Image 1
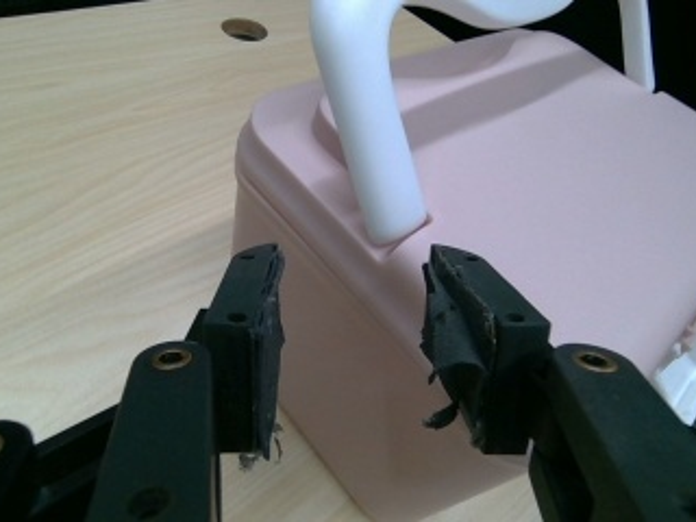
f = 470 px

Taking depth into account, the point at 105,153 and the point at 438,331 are 32.5 centimetres apart.
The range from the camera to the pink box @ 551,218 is 16.8 centimetres.
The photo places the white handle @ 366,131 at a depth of 12.4 centimetres.
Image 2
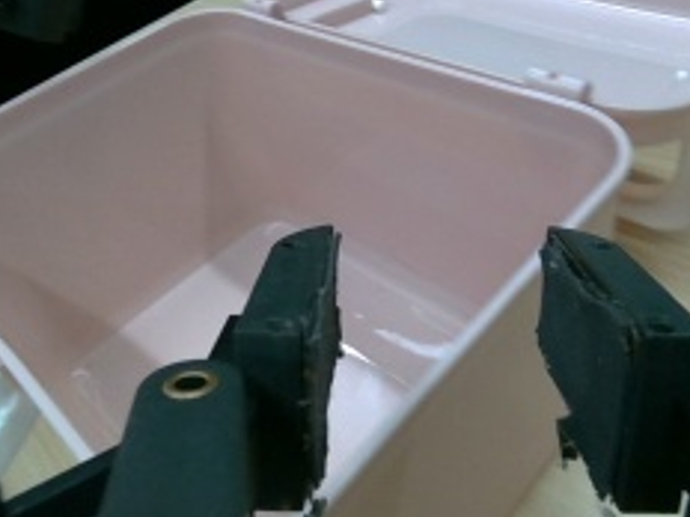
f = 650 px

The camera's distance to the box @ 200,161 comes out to 32.8 centimetres.
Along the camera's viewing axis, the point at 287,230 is 36.5 centimetres out.
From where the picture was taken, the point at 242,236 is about 36.8 centimetres away.
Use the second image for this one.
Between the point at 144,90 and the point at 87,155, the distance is 3.8 centimetres.
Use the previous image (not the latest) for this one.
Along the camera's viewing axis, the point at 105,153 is 33.1 centimetres out.
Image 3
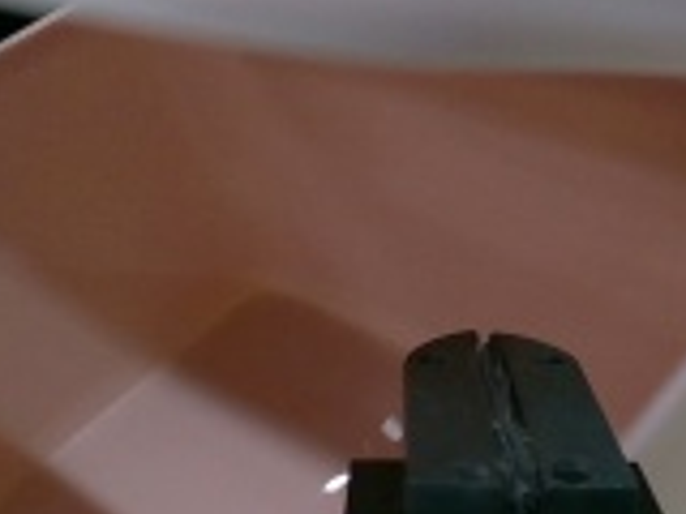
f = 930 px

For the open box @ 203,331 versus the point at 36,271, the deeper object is the open box @ 203,331.
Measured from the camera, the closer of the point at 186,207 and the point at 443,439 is the point at 443,439.
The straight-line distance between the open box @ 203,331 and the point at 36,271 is 7.5 centimetres.
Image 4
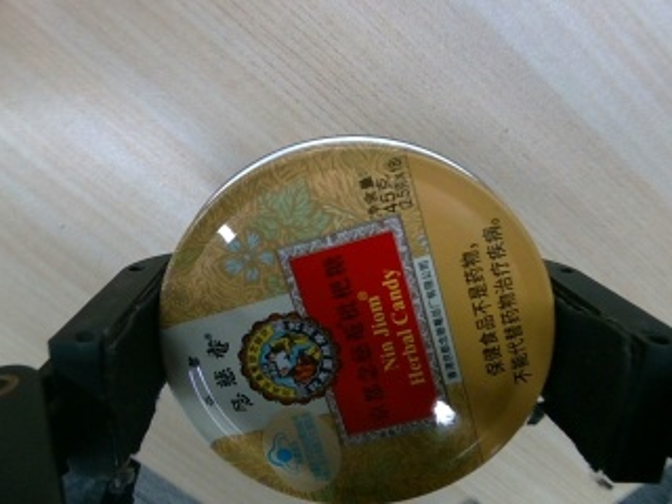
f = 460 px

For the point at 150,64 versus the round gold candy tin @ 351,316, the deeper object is the point at 150,64.
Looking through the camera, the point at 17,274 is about 14.5 centimetres away.
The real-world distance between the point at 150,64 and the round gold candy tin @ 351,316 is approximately 10.4 centimetres.
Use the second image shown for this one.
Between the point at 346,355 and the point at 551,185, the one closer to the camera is the point at 551,185.
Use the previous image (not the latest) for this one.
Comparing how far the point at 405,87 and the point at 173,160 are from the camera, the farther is the point at 173,160.
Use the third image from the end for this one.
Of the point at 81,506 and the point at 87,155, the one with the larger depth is the point at 87,155.
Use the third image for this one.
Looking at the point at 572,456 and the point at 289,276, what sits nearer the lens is the point at 572,456.
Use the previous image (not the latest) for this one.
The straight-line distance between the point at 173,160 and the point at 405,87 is 9.9 centimetres.
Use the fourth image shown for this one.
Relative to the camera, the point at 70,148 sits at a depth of 13.4 centimetres.
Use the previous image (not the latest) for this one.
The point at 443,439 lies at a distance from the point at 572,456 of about 1.2 centimetres.
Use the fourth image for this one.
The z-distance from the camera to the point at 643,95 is 14.0 centimetres.
